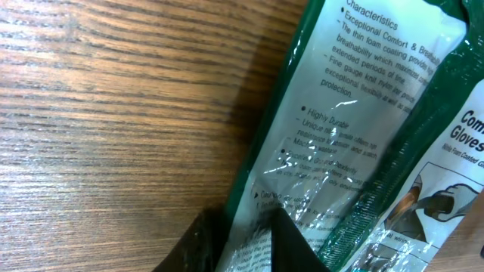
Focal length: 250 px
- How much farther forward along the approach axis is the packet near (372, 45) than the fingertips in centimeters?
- 1.5 cm
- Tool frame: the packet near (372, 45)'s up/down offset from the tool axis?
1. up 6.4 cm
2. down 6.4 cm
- 1
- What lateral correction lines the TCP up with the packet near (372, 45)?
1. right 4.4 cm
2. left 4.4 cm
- 1
